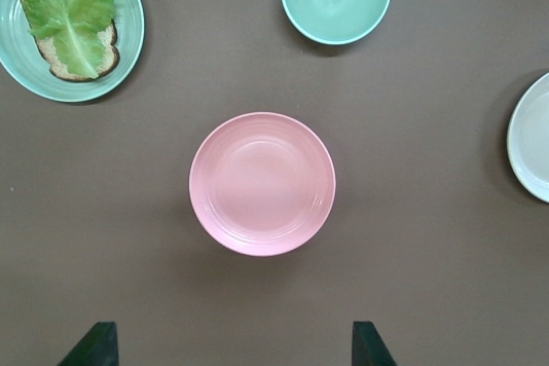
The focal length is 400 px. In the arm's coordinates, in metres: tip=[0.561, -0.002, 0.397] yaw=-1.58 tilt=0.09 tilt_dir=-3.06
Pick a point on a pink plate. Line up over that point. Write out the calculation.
Pink plate: at (262, 183)
Where the gripper would land: (251, 173)
Error right in the image ≈ 0.016 m
Error up in the image ≈ -0.014 m
Image right, in the arm's axes = (cos(yaw), sin(yaw)) = (cos(-1.58), sin(-1.58)) = (-0.009, -1.000)
Image up, in the arm's axes = (-sin(yaw), cos(yaw)) = (1.000, -0.009)
Move = error right · image right + error up · image up = 0.016 · (-0.009, -1.000) + (-0.014) · (1.000, -0.009) = (-0.014, -0.016) m
Goal = tip + move = (0.561, -0.002) + (-0.014, -0.016) = (0.547, -0.018) m
Length of the move = √((-0.014)² + (-0.016)²) = 0.021 m
Lined up already (within 0.02 m)? 0.021 ≥ 0.02, so no
